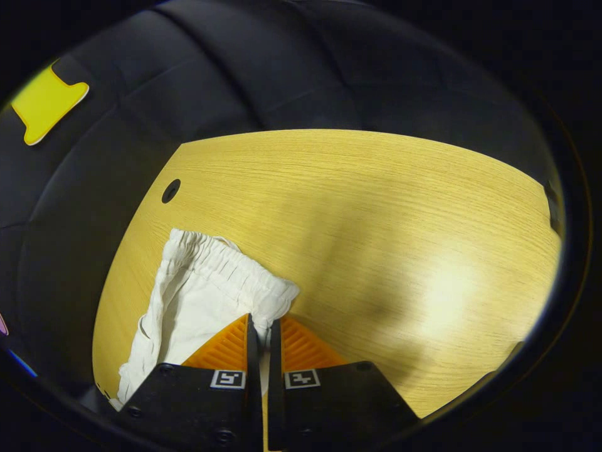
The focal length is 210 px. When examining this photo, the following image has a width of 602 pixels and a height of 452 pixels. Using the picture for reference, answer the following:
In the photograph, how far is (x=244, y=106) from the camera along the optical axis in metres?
0.457

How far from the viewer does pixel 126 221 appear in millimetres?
335

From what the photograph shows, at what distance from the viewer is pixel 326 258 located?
0.147m

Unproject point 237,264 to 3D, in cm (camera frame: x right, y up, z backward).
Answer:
(-5.0, -3.5, -15.3)

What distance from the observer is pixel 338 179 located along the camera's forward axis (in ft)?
0.575

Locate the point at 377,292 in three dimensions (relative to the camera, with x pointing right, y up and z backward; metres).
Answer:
(0.053, -0.049, -0.122)

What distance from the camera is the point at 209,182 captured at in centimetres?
25.2

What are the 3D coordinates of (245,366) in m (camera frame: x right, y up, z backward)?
(-0.021, -0.073, -0.069)

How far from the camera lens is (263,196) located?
199 mm

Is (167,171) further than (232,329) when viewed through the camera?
Yes

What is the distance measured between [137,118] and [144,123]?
0.024m

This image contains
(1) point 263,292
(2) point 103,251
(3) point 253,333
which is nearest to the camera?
(3) point 253,333

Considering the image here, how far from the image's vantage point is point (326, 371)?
0.061 meters

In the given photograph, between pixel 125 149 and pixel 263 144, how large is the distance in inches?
12.15

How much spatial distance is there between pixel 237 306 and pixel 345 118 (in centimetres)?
53.9

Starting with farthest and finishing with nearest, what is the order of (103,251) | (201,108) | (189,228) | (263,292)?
(201,108)
(103,251)
(189,228)
(263,292)

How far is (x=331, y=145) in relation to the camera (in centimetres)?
19.7

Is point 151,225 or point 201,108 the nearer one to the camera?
point 151,225

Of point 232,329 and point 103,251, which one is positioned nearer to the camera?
point 232,329

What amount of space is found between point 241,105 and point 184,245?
49.8 cm

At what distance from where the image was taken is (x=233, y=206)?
210mm

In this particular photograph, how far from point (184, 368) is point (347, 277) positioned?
11.7 centimetres

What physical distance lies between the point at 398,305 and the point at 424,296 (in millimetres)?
19
